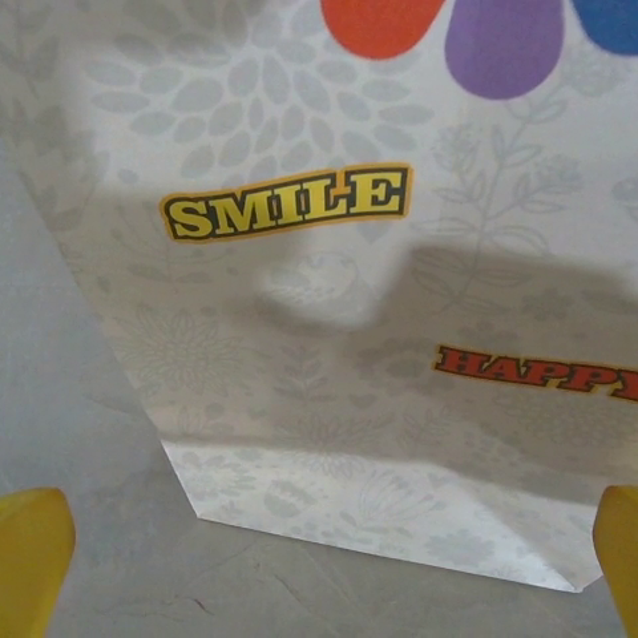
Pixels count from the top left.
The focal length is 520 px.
Shift needed to aim at the bag seen at (416, 269), excluding any forward motion?
Right by 0.011 metres; up by 0.049 metres
